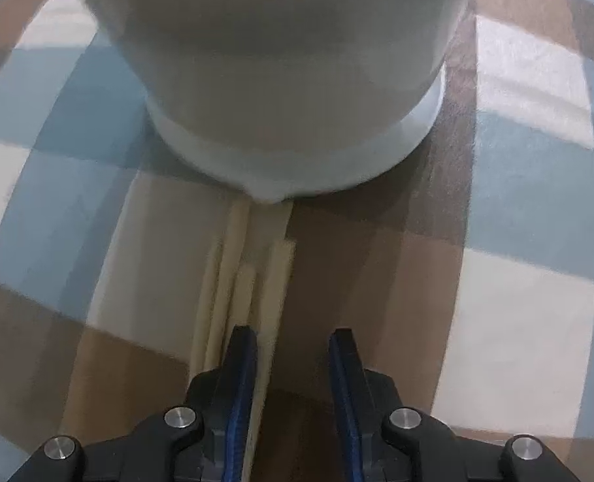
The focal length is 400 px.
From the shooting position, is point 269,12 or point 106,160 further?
point 106,160

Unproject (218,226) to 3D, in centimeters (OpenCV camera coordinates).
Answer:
(-2.7, -0.5, 13.8)

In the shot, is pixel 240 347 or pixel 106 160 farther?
pixel 106 160

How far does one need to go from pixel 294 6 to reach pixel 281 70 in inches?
0.78

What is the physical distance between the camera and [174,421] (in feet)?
0.255

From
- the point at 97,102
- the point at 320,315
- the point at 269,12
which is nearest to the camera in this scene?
the point at 269,12

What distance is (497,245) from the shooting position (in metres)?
0.133

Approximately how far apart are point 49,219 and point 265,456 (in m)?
0.122

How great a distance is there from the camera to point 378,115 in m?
0.106

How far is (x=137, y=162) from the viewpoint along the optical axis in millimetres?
147

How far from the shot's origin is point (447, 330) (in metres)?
0.125

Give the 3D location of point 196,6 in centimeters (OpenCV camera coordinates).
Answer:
(-1.8, -4.1, 6.0)

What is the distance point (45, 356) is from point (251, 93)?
12.2 cm

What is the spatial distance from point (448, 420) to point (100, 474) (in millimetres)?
105

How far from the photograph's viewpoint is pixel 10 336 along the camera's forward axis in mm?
129

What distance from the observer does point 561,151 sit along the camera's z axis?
5.63 inches

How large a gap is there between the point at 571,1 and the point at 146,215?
26.4cm

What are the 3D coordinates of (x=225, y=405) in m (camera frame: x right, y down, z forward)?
(-0.016, 0.037, 0.085)

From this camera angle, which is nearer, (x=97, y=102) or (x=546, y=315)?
(x=546, y=315)

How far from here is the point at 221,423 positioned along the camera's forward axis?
80mm

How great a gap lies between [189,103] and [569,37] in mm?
202

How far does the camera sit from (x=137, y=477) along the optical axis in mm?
61

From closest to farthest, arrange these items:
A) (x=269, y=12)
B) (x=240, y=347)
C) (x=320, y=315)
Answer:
(x=269, y=12) < (x=240, y=347) < (x=320, y=315)
